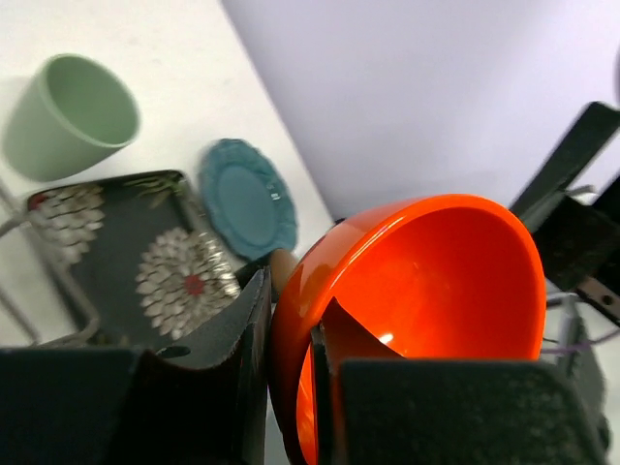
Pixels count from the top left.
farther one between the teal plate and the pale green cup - the teal plate
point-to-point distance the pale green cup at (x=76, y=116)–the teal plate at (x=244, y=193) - 268 millimetres
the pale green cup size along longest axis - 116 millimetres
